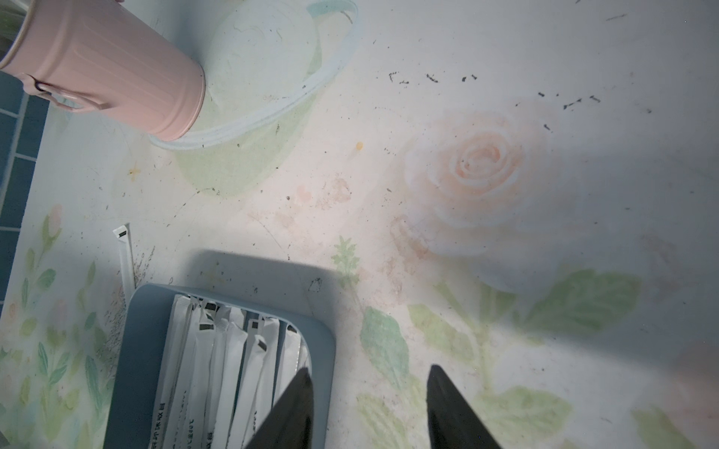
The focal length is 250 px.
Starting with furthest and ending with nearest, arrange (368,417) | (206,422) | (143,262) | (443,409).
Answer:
(143,262), (206,422), (368,417), (443,409)

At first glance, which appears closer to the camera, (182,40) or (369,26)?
(369,26)

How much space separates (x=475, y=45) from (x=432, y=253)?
5.51 inches

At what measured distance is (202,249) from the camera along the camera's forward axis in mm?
252

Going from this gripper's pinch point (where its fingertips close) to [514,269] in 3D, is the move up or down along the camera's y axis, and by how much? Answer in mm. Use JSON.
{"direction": "up", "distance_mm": 30}

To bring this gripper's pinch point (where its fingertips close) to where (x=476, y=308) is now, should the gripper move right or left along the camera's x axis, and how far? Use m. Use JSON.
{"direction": "right", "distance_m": 0.071}

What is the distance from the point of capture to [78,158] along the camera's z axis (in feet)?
1.206

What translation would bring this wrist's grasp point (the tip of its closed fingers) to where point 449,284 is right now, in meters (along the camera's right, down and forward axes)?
(0.056, -0.019, 0.070)

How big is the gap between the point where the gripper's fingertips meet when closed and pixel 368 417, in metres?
0.104

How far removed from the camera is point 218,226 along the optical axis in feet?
0.810

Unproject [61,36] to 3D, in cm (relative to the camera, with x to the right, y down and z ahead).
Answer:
(-21.9, -13.3, 18.4)

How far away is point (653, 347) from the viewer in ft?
0.417

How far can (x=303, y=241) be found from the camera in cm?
20.9

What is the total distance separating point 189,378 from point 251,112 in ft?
0.772

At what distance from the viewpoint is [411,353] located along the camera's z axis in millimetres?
168

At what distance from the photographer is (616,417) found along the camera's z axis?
5.09 inches

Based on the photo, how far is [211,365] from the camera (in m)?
0.215

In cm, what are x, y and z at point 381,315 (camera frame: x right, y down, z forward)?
(1.3, 5.5, 17.9)

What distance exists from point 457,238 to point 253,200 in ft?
0.591

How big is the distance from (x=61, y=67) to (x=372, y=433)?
0.341 m

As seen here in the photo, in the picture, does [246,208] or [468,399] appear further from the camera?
[246,208]

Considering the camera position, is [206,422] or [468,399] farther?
[206,422]

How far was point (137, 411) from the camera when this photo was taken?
223 mm

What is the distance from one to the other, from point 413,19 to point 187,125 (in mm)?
249

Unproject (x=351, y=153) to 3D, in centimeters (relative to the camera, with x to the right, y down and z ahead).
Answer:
(-0.8, -5.9, 20.3)

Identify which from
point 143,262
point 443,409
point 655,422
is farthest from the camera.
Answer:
point 143,262

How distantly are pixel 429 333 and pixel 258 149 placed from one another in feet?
0.690
